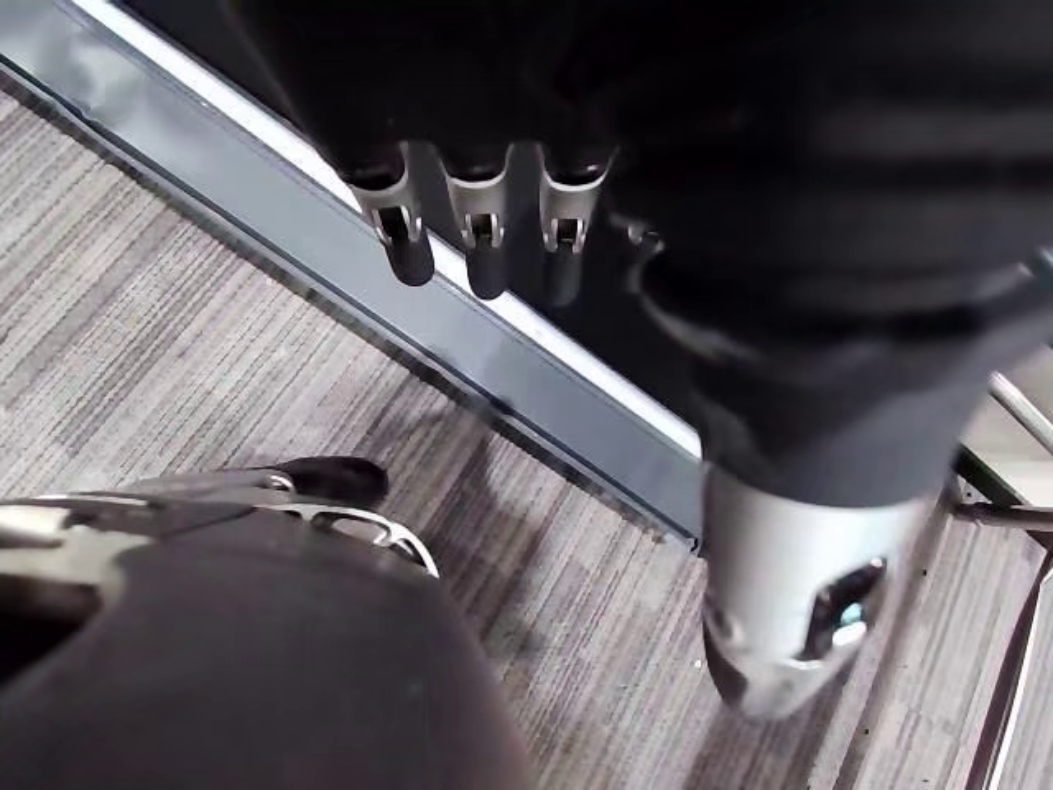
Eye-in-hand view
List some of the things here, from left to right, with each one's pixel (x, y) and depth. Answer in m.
metal frame: [226, 158], 0.426 m
metal frame: [1006, 509], 0.719 m

